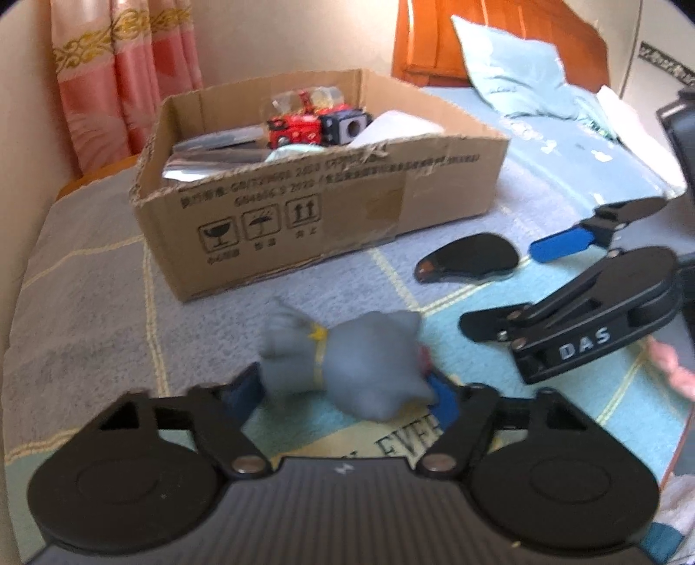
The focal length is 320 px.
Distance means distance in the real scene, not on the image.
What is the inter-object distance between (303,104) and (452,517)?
0.351 meters

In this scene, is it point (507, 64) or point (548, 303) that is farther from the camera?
point (507, 64)

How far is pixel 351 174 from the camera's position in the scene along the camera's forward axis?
16.8 centimetres

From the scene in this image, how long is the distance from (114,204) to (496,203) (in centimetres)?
36.6

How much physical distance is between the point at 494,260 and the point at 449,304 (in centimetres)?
5.1

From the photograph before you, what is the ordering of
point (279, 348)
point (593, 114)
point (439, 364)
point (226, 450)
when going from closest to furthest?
1. point (226, 450)
2. point (279, 348)
3. point (439, 364)
4. point (593, 114)

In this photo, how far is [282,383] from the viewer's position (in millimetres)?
120

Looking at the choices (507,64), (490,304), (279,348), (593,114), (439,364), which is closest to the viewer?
(279,348)

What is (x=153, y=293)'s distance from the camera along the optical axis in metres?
0.186

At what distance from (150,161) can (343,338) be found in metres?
0.161

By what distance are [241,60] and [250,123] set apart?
28.47 inches

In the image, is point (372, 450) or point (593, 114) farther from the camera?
point (593, 114)

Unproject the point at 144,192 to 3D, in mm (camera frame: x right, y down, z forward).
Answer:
(-103, -51, 138)

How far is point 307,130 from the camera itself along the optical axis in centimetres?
26.3

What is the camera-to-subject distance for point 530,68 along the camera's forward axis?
34.24 inches

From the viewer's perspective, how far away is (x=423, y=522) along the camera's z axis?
4.4 centimetres

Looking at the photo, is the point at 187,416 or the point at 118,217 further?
the point at 118,217

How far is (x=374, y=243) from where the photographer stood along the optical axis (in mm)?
220

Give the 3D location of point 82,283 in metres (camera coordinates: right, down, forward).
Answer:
(-0.195, -0.007, 0.183)

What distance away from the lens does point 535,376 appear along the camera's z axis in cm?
10.7

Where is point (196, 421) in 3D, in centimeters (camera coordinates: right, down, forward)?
(-3.9, 3.4, 7.4)

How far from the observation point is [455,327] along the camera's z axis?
18.4 centimetres

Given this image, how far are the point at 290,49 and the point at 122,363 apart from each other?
1.077 meters
